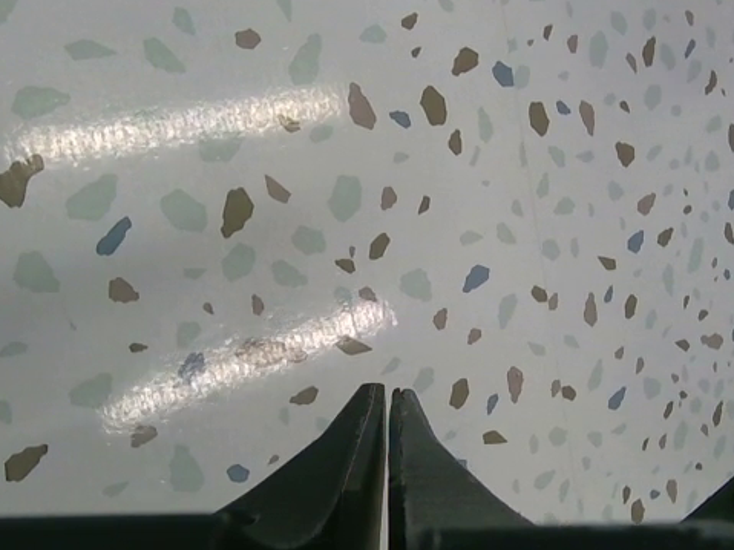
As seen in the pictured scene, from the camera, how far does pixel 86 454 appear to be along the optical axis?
223 mm

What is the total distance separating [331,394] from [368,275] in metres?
0.057

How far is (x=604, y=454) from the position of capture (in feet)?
1.213

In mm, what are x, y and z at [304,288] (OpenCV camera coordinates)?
(-27, 6, 261)

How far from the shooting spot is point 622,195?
36.3 cm

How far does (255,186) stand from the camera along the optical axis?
249mm

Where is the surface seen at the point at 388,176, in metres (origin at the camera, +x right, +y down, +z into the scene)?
(0.010, -0.045, 0.279)

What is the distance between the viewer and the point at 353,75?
0.267 metres

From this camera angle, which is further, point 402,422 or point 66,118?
point 66,118

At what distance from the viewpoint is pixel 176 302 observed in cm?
23.6

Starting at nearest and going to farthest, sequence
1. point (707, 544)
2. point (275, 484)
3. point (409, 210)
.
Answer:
point (707, 544) < point (275, 484) < point (409, 210)

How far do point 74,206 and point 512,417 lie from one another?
23.7 centimetres

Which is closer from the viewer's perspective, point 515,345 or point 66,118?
point 66,118

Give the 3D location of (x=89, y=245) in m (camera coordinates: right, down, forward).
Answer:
(-0.098, -0.010, 0.220)

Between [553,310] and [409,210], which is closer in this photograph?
[409,210]

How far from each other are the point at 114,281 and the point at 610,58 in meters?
0.299

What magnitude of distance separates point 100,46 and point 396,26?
12.6 cm

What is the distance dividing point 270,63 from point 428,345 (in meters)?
0.147

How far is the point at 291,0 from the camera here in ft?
0.827

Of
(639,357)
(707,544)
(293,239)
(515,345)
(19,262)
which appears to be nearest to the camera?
(707,544)

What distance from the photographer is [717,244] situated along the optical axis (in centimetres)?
42.1

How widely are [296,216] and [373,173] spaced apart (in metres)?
0.042

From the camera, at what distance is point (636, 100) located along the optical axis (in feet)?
1.197
